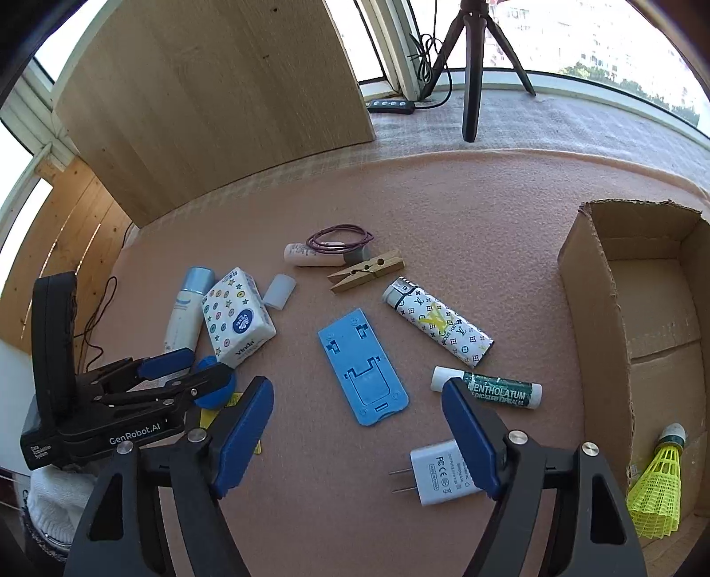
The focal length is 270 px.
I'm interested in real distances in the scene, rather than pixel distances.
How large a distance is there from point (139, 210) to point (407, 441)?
0.630 meters

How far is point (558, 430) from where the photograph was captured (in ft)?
0.413

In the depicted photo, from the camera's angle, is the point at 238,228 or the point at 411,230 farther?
the point at 238,228

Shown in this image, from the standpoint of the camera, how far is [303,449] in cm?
17.6

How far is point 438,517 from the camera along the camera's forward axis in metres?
0.130

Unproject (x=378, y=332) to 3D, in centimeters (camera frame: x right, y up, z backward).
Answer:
(1.6, -1.8, -19.4)

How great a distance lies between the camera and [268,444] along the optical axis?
18.6cm

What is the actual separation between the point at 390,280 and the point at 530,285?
0.106 m

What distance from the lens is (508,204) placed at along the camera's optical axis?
19.7 centimetres

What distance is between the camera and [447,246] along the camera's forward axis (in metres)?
0.202

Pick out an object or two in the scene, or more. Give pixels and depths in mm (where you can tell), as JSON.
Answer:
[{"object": "blue phone stand", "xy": [361, 366], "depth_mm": 182}, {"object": "white charger plug", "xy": [437, 475], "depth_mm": 125}, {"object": "lip balm stick", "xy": [488, 386], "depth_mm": 142}, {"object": "yellow shuttlecock", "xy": [659, 486]}, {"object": "cardboard box", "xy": [590, 310], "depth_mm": 116}]

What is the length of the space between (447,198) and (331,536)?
11.31 inches

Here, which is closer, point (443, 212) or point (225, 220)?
point (443, 212)

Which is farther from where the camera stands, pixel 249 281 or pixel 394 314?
pixel 249 281

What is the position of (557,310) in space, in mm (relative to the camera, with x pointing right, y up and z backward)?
(141, -2, -155)

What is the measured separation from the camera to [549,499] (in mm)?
109

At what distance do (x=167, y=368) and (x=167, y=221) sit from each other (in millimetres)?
352

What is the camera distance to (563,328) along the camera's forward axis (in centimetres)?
14.9
